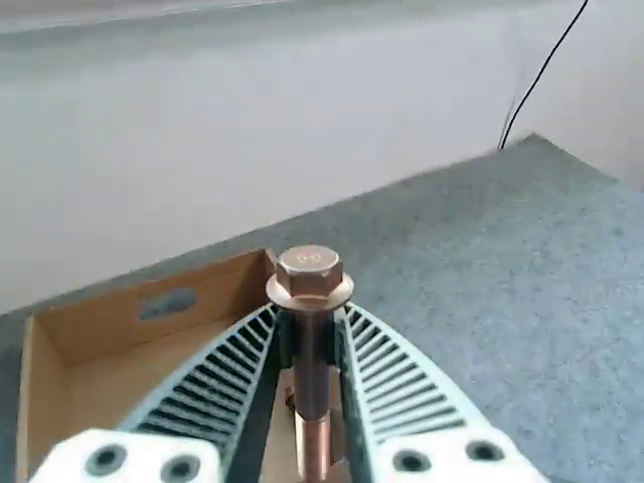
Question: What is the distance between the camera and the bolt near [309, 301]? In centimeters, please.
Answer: Approximately 11 cm.

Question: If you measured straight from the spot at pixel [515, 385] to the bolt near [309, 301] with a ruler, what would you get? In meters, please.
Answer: Approximately 0.32 m.

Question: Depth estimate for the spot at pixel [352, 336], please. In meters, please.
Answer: Approximately 0.10 m.

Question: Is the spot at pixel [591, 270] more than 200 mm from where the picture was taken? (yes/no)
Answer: Yes.

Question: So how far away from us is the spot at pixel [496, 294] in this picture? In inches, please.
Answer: Approximately 17 in.

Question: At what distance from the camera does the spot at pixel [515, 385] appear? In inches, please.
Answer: Approximately 14 in.

